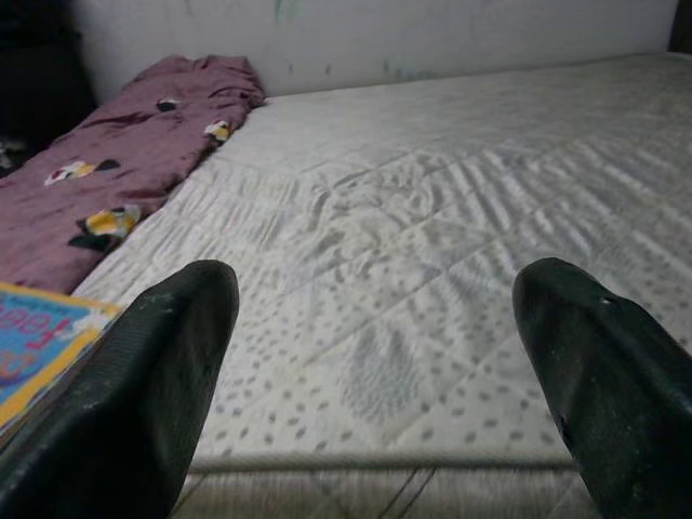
Prompt: Now determine: pixel (109, 140) or pixel (498, 434), which is farther from the camera? Answer in a sentence.
Response: My answer is pixel (109, 140).

Prompt: Now determine: pixel (665, 152) or pixel (36, 301), which is farther from the camera? Answer in a sentence.
Response: My answer is pixel (665, 152).

Prompt: Now determine: pixel (476, 110) or pixel (251, 110), which is farther from the camera? Answer in a sentence.
Response: My answer is pixel (251, 110).

Prompt: How long would a straight line from pixel (665, 152) to pixel (498, 434) be in centimeters? Answer in a sentence.
Response: It comes to 60.1 cm.

